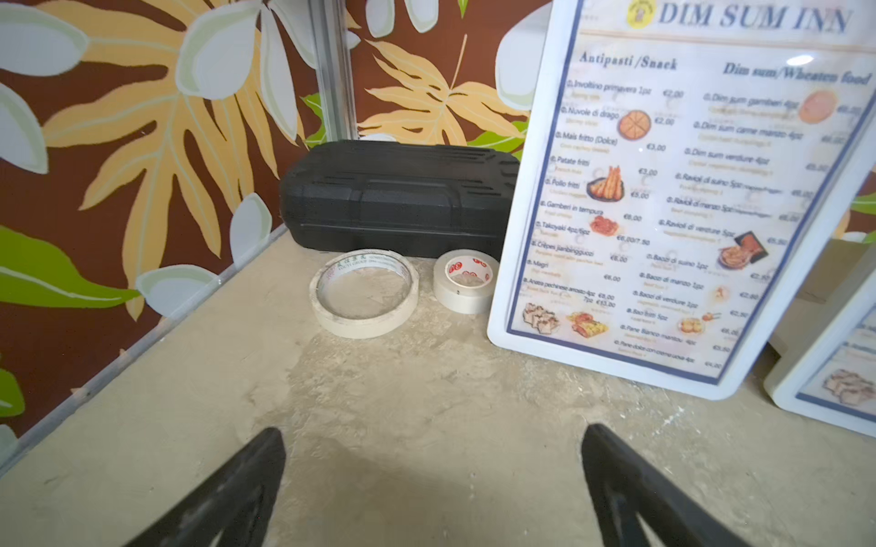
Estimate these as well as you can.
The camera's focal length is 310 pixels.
in-plane offset from the gripper's centerline to the framed menus seen at 701,139:
right 14.1 cm / up 7.3 cm
fingertips to the black case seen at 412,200:
left 2.1 cm / up 1.7 cm / forward 20.9 cm
the big tape roll seen at 369,327 forward offset from the jaw tips along the tool axis:
12.8 cm
hand lateral shift for the big tape roll seen at 369,327:
left 5.0 cm
TCP to the framed menus seen at 701,139 along tool axis:
11.2 cm
